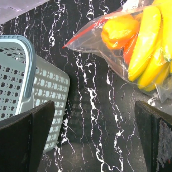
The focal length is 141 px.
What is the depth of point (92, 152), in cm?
36.1
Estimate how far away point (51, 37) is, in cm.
49.2
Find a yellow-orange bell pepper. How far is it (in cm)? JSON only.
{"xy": [119, 28], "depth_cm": 28.4}
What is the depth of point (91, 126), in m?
0.375
